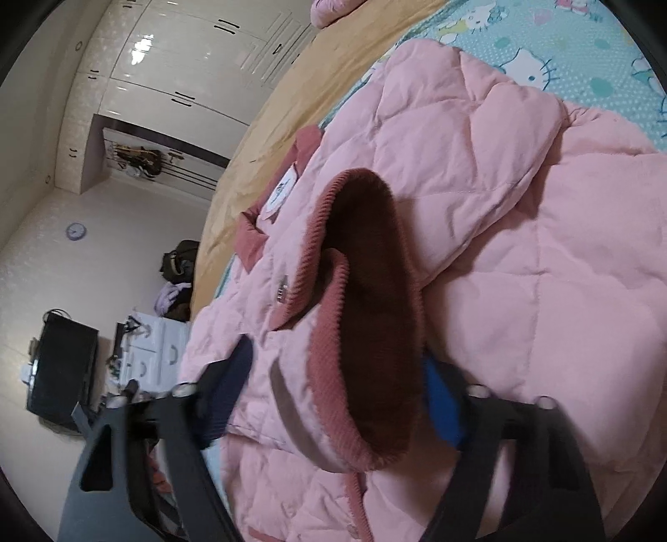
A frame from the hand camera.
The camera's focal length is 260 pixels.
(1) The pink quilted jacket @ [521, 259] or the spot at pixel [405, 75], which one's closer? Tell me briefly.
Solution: The pink quilted jacket @ [521, 259] is the nearer one.
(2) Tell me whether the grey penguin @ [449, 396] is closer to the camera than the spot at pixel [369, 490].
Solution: I can't find the grey penguin in this picture.
